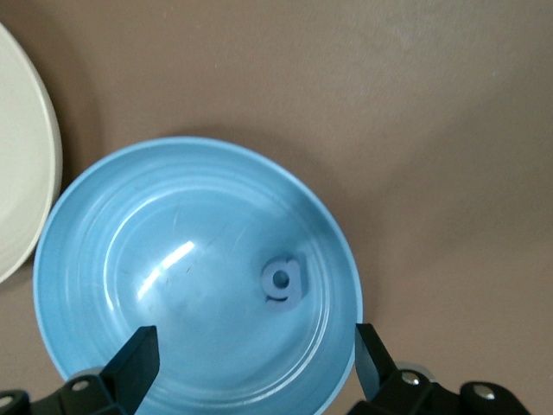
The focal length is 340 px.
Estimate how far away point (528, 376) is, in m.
0.208
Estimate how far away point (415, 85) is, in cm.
18.7
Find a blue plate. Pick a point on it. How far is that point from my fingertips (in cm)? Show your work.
Where the fingertips would meet: pixel (256, 330), depth: about 16.4 cm
Blue plate: pixel (156, 233), depth: about 21.5 cm
Forward = object depth - fingertip depth = 21.5 - 16.4 = 5.1 cm
Right of the fingertips: about -6.8 cm
Down from the fingertips: about -4.4 cm
Straight-line distance = sqrt(forward^2 + right^2 + down^2) = sqrt(5.1^2 + (-6.8)^2 + (-4.4)^2) = 9.6 cm
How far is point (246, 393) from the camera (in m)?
0.222
